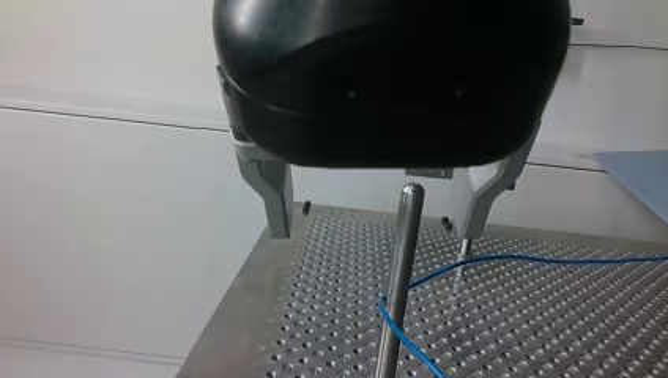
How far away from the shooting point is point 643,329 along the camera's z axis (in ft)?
1.492

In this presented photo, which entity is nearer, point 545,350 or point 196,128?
point 545,350

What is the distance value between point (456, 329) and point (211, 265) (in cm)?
98.5

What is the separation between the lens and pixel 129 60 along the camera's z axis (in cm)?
137.5

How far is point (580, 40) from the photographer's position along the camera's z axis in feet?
4.252

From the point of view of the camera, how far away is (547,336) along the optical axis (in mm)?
425

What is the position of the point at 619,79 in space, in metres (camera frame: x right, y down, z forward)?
(0.767, -0.341, 1.314)

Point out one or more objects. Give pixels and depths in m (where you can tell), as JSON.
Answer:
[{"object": "blue cable", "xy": [511, 257]}, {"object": "slim upright metal post", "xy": [400, 276], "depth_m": 0.248}]

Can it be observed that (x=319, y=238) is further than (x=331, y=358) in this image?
Yes

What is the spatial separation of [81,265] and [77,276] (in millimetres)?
36

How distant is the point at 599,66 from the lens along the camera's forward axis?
4.298ft

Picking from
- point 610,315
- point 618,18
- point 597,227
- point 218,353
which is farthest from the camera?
point 618,18

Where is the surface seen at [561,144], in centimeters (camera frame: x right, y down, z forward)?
(63.5, -17.1, 137.5)

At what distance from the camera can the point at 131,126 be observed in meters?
1.191

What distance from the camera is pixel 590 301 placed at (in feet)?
1.655

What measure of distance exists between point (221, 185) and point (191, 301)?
1.164 ft

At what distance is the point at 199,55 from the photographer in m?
1.349

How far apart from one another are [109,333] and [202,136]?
0.650 meters
